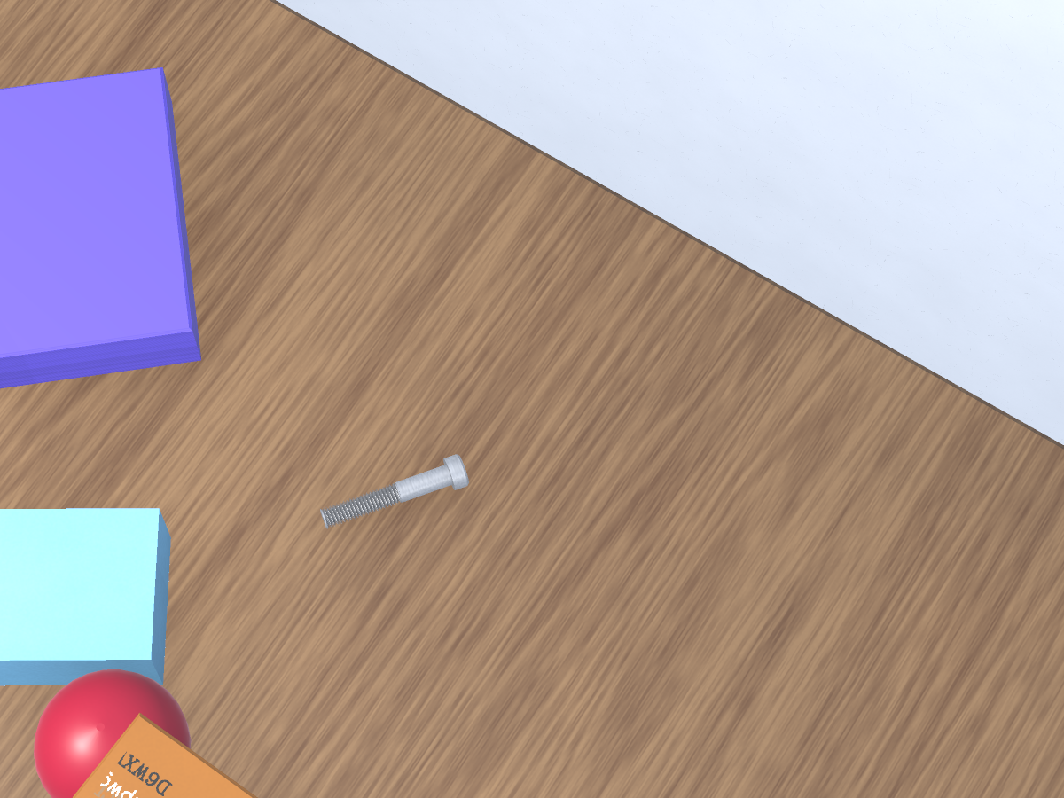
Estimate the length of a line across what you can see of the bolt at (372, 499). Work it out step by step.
Actual size: about 4.1 cm
Edges: (322, 516), (465, 469)
Size in the image = sqrt((465 - 322)^2 + (516 - 469)^2) = 151 px
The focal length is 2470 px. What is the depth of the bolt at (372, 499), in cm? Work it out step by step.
Depth = focal length * actual size / size in the image = 2470 * 4.1 / 151 = 67.1 cm
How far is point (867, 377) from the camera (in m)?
0.697
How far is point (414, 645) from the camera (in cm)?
66.6
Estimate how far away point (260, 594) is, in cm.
67.1
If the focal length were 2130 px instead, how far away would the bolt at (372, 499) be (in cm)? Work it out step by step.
Depth = focal length * actual size / size in the image = 2130 * 4.1 / 151 = 57.8 cm
